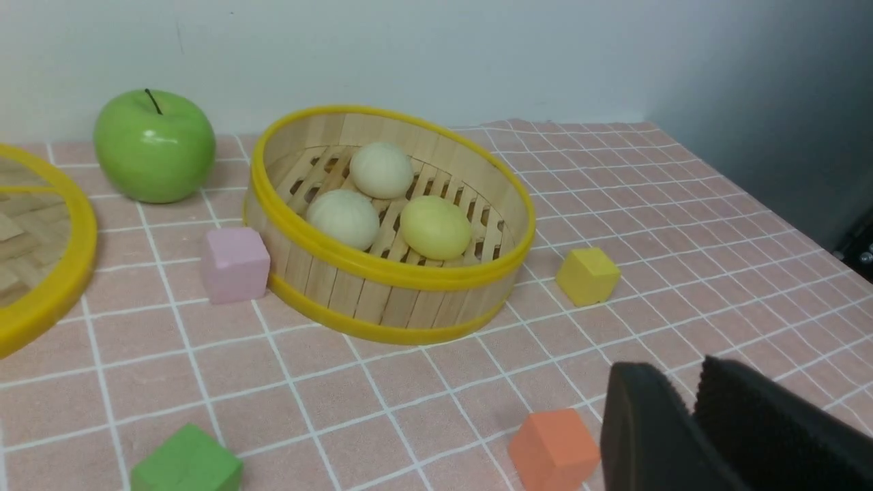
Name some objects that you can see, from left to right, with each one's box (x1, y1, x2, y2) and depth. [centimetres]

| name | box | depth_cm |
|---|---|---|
| yellow rimmed wooden tray | [0, 145, 98, 359] | 37.9 |
| green apple | [93, 89, 216, 203] | 42.2 |
| purple block | [201, 228, 270, 304] | 39.1 |
| round wooden basket | [243, 106, 535, 344] | 39.7 |
| white ball | [306, 189, 380, 250] | 42.0 |
| white ball | [349, 142, 414, 199] | 49.5 |
| orange block | [509, 408, 600, 491] | 34.8 |
| yellow block | [556, 248, 621, 307] | 50.7 |

